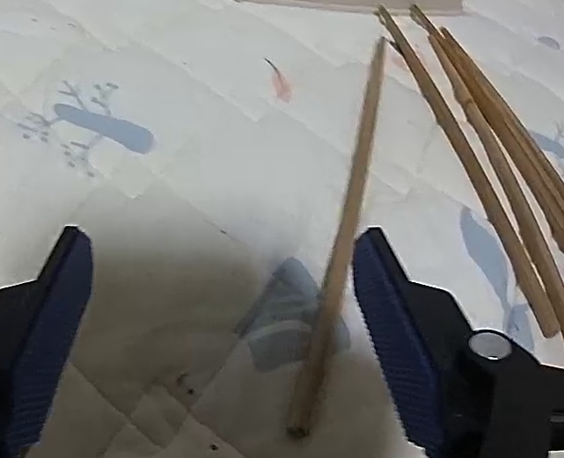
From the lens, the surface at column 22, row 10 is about 253mm away.
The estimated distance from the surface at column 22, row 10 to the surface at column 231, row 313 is 201mm.
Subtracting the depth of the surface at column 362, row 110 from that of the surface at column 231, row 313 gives -85mm.
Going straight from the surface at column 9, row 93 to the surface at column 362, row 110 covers 175mm.
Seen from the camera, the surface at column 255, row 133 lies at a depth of 245mm.
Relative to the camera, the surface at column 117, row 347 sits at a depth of 169mm.
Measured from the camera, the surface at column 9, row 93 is 218mm away.
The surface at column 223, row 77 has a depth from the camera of 263mm.
